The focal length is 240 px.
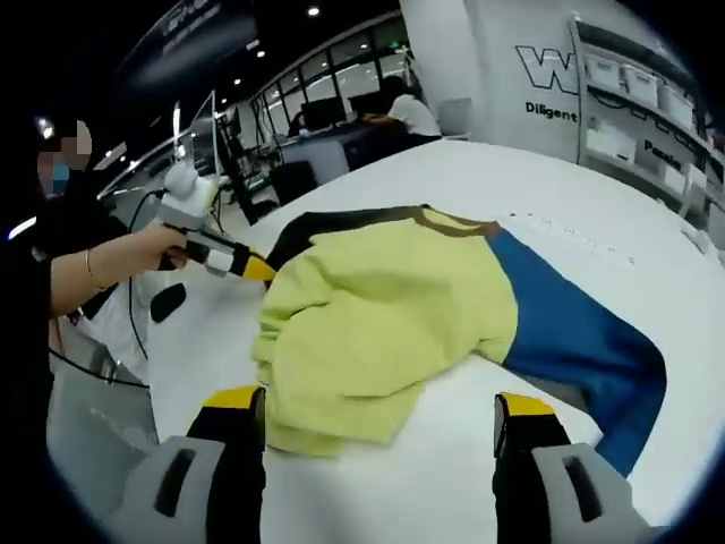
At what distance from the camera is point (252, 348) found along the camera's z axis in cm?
23.6

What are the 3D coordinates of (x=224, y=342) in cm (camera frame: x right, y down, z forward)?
(-18.7, 7.3, 24.8)

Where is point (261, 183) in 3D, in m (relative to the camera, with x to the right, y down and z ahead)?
(-1.894, -1.664, 3.370)

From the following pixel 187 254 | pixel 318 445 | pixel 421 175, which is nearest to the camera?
pixel 318 445

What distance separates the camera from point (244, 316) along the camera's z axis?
0.277 metres

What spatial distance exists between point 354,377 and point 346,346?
3.1 cm

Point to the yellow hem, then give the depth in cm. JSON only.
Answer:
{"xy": [351, 375], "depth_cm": 18.1}

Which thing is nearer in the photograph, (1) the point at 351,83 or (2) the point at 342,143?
(2) the point at 342,143

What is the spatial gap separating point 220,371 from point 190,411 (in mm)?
65

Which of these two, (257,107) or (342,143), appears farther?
(257,107)

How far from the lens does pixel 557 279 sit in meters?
0.222

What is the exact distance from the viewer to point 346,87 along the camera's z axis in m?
2.918

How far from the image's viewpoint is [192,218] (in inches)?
8.06

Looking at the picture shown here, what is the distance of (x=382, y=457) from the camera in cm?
13.7

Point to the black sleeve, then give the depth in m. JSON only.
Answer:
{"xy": [329, 223], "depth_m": 0.381}

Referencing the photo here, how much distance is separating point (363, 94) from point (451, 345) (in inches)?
148.30

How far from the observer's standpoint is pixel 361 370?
186mm

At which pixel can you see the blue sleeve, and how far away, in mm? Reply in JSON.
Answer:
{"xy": [572, 329], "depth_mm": 172}

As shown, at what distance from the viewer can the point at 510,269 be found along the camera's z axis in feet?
0.810

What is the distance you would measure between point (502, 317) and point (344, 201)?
0.400 metres
